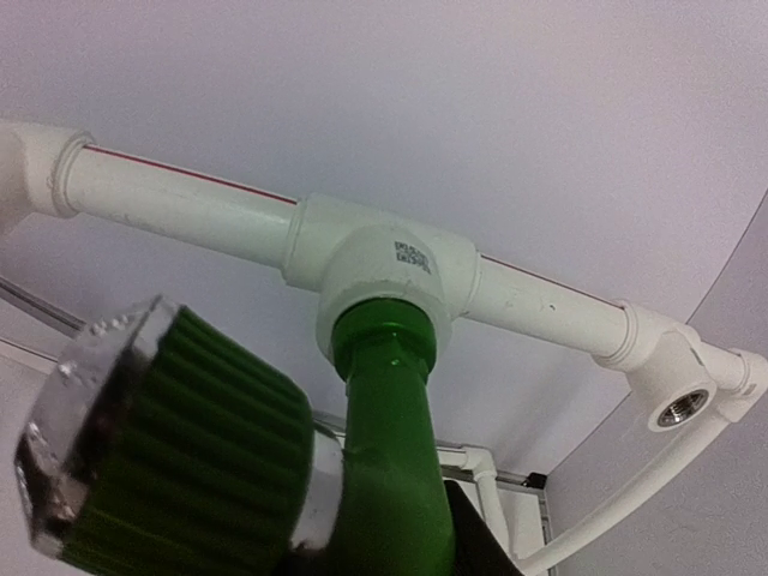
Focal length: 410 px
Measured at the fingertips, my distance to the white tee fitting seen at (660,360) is 137 mm.
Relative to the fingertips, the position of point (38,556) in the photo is lower.
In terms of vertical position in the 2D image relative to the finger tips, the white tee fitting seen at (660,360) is further up.
